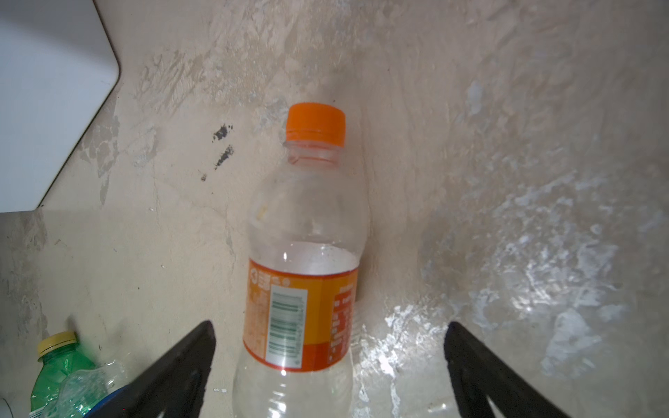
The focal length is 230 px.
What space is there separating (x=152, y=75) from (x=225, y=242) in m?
0.166

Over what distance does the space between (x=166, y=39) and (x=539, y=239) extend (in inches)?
12.08

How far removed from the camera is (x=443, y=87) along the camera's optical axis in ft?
0.412

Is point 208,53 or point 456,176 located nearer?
point 456,176

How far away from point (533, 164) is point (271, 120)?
0.155 meters

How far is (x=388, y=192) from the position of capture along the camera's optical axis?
139 mm

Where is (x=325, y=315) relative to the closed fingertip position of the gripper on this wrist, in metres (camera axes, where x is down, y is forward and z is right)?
(-0.003, 0.014, -0.001)

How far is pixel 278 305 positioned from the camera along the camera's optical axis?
0.351ft

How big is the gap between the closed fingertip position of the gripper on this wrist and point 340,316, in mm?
20

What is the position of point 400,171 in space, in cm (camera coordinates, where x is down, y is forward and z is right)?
(-1.9, 13.6, 4.0)

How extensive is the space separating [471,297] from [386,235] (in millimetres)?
52

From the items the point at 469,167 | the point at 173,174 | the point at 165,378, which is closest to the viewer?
the point at 165,378

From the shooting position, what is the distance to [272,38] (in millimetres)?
167

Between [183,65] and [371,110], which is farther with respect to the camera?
[183,65]

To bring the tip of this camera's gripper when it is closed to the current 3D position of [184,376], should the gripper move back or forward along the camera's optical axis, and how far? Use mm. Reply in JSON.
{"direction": "back", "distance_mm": 18}

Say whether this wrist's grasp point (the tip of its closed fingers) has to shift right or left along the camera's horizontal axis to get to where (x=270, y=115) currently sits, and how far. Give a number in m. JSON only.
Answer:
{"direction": "left", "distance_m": 0.042}

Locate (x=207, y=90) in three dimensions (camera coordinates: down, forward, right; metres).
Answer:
(-0.089, 0.193, -0.102)

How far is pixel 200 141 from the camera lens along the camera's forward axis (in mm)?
198

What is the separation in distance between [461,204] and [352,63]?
0.329 ft

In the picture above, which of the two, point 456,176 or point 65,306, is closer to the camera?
point 456,176

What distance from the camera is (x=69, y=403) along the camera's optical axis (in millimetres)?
204

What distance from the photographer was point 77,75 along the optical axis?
213 mm

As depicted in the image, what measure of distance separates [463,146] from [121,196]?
0.315 m

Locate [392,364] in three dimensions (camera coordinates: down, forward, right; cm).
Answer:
(8.9, 14.1, 3.7)

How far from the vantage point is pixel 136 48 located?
22.8 cm

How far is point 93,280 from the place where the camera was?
10.90 inches

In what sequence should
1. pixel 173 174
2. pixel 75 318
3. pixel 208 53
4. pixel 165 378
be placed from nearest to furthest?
1. pixel 165 378
2. pixel 208 53
3. pixel 173 174
4. pixel 75 318
